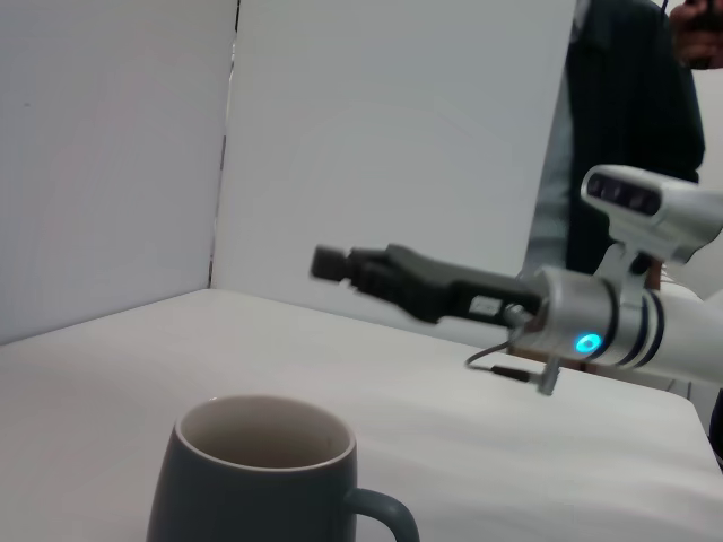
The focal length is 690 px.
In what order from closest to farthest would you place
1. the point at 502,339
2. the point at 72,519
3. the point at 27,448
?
the point at 72,519 < the point at 27,448 < the point at 502,339

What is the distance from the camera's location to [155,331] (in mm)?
728

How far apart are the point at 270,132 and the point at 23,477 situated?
0.580m

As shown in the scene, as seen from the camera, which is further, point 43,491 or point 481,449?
point 481,449

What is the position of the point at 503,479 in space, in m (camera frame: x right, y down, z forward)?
(0.106, 0.147, 0.493)

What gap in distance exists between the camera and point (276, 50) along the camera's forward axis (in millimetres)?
877

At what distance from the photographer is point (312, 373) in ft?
2.177

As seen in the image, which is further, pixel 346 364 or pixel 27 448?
pixel 346 364

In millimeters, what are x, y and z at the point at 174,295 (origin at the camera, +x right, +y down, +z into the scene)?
(-228, 27, 878)

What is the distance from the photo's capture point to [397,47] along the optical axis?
0.830 metres

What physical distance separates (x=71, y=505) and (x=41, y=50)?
15.59 inches

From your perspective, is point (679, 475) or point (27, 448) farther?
point (679, 475)

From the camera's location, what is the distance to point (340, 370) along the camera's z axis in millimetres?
683

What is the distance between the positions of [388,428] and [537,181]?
0.390 m

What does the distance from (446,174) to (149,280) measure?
378mm

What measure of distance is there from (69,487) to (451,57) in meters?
0.622

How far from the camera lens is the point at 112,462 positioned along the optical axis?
0.443 metres

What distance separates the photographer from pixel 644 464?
0.558 metres

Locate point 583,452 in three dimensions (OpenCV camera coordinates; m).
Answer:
(0.187, 0.145, 0.565)

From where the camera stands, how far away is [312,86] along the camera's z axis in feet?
2.854

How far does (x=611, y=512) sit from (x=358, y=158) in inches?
20.87

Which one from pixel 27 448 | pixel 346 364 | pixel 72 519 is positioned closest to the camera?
pixel 72 519

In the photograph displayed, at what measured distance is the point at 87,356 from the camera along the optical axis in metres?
0.630
